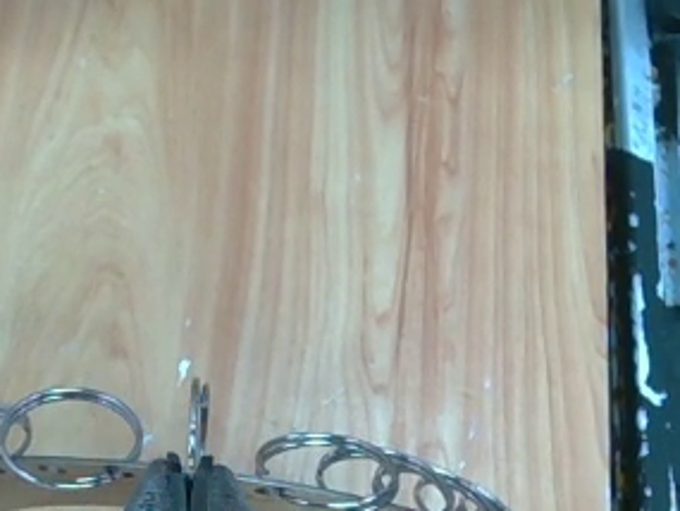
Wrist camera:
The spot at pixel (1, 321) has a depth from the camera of 13 in.
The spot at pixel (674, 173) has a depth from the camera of 15 in.
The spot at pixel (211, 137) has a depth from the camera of 14 in.
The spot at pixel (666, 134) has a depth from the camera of 15 in.
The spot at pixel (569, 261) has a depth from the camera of 14 in.
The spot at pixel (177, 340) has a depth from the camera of 13 in.
